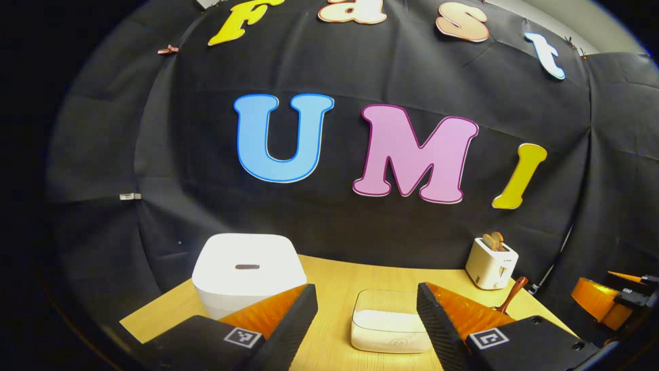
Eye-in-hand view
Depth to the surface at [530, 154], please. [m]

0.474 m.

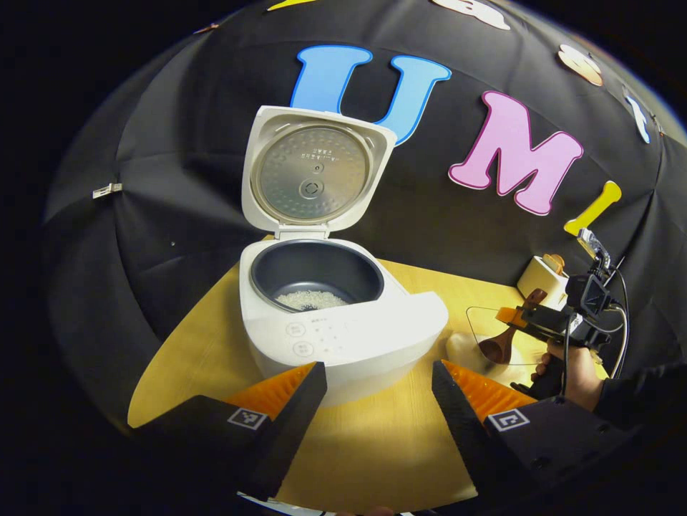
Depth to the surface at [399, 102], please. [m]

0.361 m.

